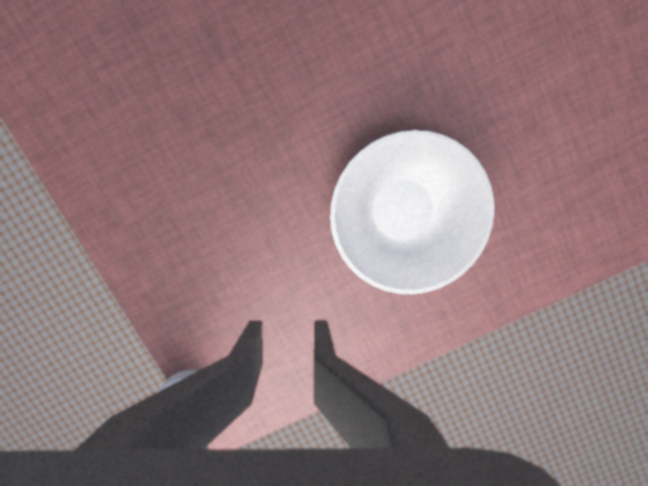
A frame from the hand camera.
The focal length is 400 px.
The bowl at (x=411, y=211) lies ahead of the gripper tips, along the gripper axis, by 0.313 meters.
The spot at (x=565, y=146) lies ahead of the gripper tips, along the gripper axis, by 0.318 meters.
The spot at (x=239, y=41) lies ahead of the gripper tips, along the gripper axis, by 0.319 meters.
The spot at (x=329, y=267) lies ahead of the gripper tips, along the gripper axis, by 0.316 meters.
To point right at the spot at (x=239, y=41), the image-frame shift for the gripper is up.
